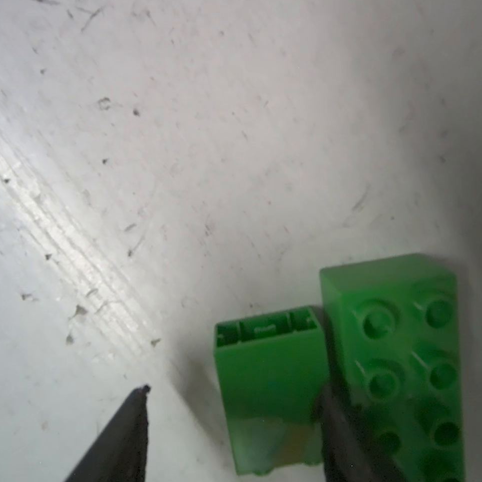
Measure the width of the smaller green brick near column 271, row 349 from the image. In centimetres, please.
3.0 cm
